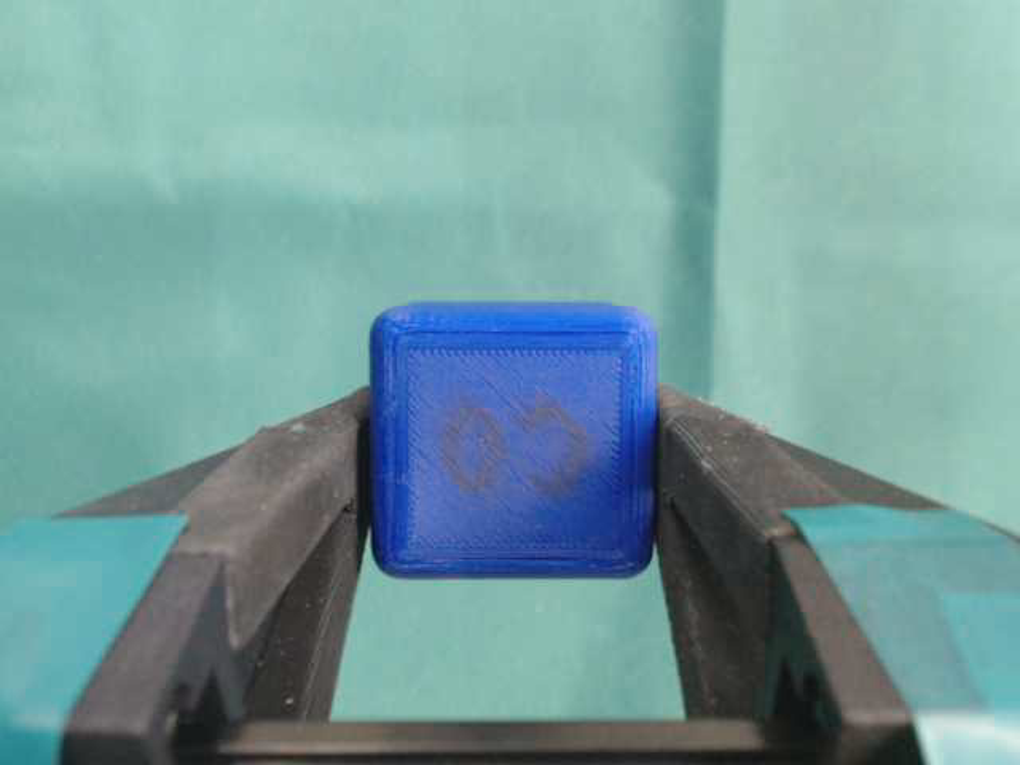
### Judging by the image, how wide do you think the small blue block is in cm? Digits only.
3.9

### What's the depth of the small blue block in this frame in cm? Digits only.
14.0

